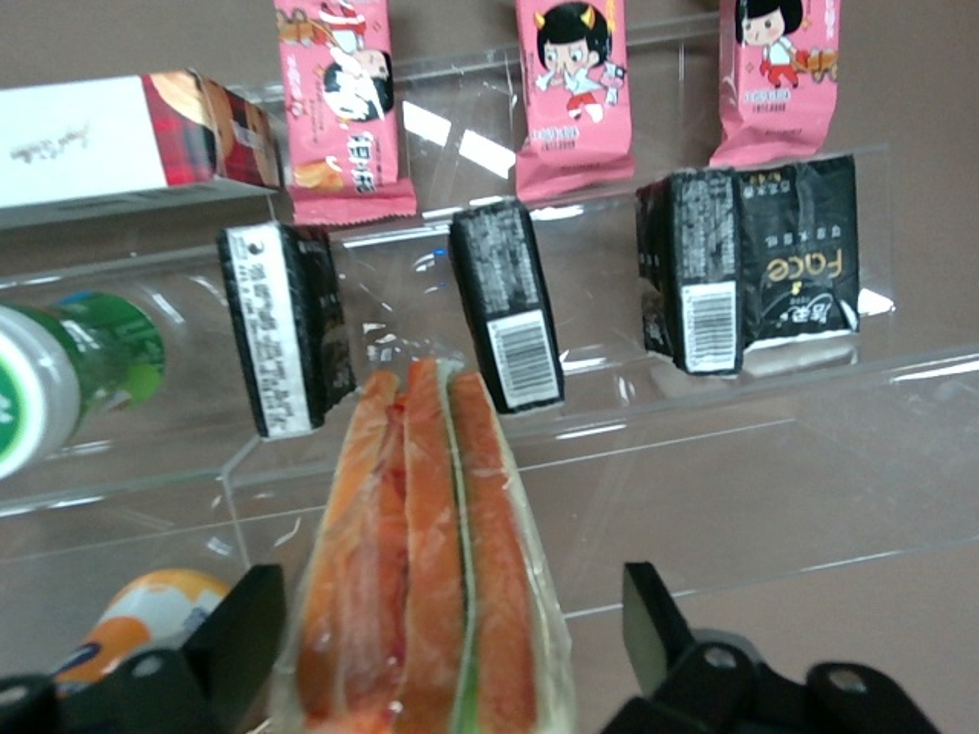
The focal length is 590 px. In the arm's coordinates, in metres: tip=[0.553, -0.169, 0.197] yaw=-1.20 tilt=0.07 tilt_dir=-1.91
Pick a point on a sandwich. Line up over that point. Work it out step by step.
Sandwich: at (421, 552)
Going straight down, the gripper lands at: (459, 570)
Offset right in the image ≈ -0.008 m
Offset up in the image ≈ 0.014 m
Image right, in the arm's axes = (cos(yaw), sin(yaw)) = (cos(-1.20), sin(-1.20)) = (0.362, -0.932)
Image up, in the arm's axes = (-sin(yaw), cos(yaw)) = (0.932, 0.362)
Move = offset right * image right + offset up * image up = -0.008 * (0.362, -0.932) + 0.014 * (0.932, 0.362) = (0.010, 0.013) m
Goal = tip + move = (0.553, -0.169) + (0.010, 0.013) = (0.563, -0.156) m
Distance to move = sqrt(0.010^2 + 0.013^2) = 0.016 m
Lined up already (within 0.02 m)? 0.016 < 0.02, so yes
